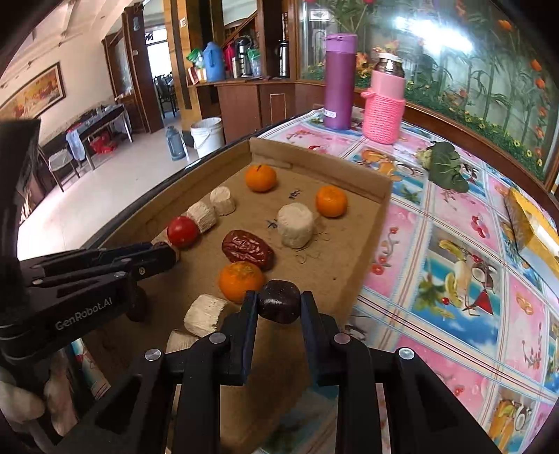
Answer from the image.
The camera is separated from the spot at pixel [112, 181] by 1.86 m.
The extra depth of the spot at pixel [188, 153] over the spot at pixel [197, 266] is 1.83 m.
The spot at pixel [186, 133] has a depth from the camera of 2.00 m.
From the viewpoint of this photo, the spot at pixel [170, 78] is 2.90 m away.
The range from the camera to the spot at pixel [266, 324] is 0.15 m.
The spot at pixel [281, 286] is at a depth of 0.12 m.
